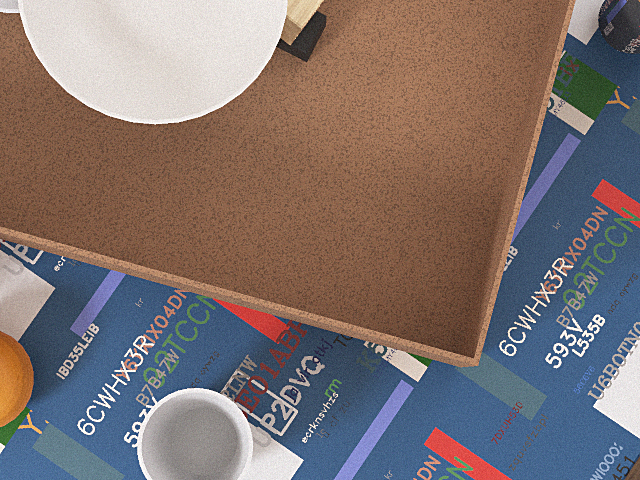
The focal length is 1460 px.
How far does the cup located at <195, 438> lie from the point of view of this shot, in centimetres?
110.9 centimetres.

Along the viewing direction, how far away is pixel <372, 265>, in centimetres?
112.3 centimetres.

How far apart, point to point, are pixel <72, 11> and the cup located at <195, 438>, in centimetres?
33.1 centimetres.

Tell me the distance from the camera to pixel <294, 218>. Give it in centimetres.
112.6 centimetres.

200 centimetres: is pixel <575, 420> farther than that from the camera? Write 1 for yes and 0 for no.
0

